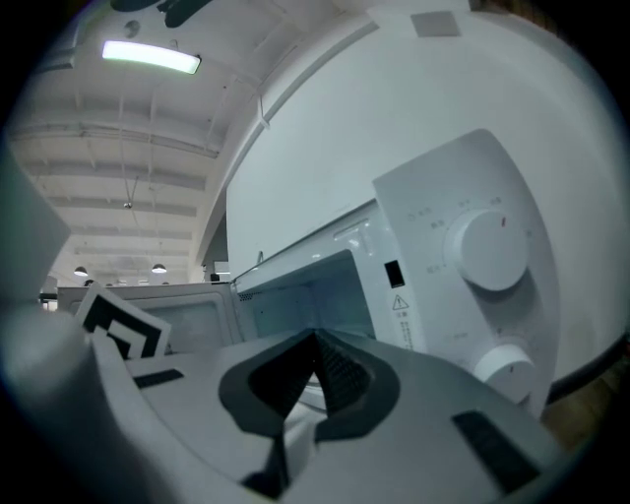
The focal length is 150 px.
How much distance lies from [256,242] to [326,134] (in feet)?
2.592

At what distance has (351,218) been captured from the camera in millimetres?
131

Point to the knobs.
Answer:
(488, 246)

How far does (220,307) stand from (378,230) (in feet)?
1.015

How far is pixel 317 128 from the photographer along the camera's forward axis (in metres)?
0.647

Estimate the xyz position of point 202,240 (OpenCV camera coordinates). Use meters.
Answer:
(-2.431, -0.289, 2.715)

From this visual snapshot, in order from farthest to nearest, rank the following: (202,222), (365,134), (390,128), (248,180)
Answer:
1. (202,222)
2. (248,180)
3. (365,134)
4. (390,128)

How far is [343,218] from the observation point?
0.448 feet

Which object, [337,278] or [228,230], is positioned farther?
[228,230]

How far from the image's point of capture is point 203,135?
1.743 m

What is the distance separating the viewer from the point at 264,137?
3.507 feet

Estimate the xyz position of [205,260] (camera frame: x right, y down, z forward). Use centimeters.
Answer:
(-323.2, 17.9, 374.5)

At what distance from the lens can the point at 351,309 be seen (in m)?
0.404

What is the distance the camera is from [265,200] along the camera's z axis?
0.944m

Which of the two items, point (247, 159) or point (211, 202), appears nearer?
point (247, 159)

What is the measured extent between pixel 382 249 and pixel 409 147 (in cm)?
49.4

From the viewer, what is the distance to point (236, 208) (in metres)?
1.343

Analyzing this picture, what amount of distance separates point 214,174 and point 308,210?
8.998 feet
